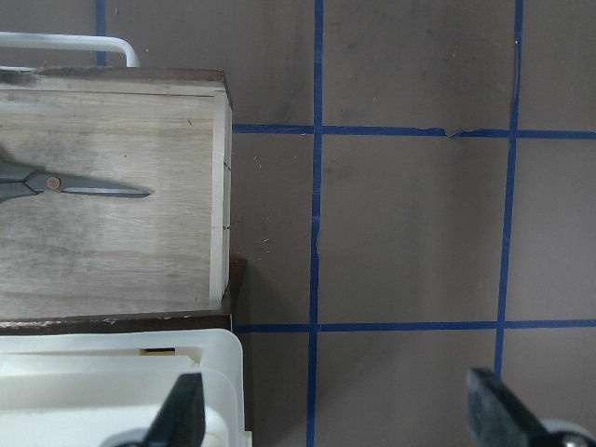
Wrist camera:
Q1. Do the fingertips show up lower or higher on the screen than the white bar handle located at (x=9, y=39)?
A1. lower

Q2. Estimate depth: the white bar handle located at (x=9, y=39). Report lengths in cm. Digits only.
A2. 34.7

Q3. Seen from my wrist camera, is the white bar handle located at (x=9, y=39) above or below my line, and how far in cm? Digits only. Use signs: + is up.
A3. +18.7

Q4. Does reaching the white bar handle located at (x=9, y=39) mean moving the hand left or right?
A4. left

